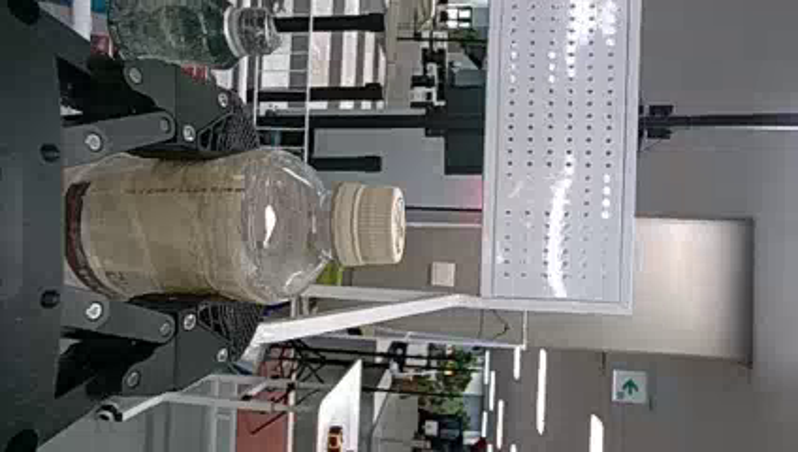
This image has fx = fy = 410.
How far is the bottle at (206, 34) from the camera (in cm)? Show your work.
Physical span ≈ 13.6 cm
Opposite edges: (111, 34), (277, 34)
Apparent span = 277 - 111 = 166 px
Distance = focal length * physical span / apparent span = 410 * 13.6 / 166 = 33.6 cm
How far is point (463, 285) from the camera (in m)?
2.148
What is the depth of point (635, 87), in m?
0.524
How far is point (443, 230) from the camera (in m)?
2.187
